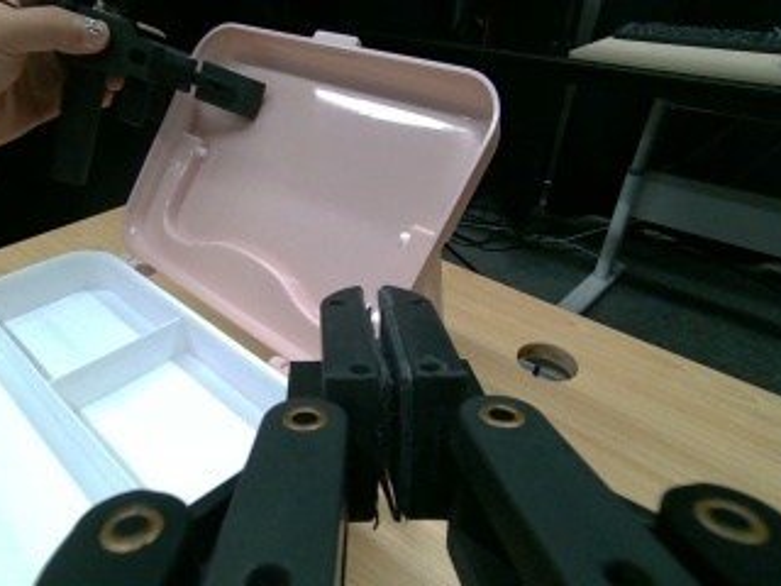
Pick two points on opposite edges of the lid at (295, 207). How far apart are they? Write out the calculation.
Physical span ≈ 16.0 cm
Endpoints: (242, 326), (366, 50)
Span in the image = √((366 - 242)² + (326 - 50)²) = 303 px
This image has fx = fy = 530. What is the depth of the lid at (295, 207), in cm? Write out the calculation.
Depth = focal length × physical span / span in the image = 530 × 16.0 / 303 = 28.0 cm
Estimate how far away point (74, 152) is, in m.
0.34
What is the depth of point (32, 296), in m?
0.32
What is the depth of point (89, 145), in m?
0.34
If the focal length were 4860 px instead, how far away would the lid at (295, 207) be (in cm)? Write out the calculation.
Depth = focal length × physical span / span in the image = 4860 × 16.0 / 303 = 256.6 cm
